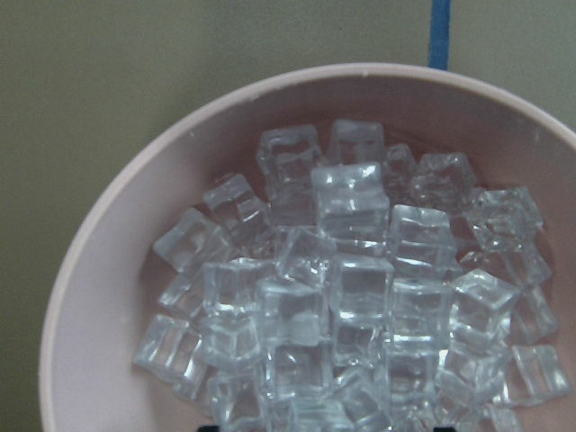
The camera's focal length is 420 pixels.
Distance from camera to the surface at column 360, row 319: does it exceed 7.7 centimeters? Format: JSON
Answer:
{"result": true}
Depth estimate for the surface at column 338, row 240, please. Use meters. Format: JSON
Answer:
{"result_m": 0.16}
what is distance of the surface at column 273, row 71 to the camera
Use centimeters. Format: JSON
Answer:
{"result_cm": 21}
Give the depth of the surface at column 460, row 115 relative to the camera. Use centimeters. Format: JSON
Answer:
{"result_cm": 14}
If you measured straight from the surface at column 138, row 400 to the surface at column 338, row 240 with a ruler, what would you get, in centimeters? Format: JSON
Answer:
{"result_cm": 11}
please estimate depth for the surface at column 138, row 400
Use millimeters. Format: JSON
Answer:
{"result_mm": 173}
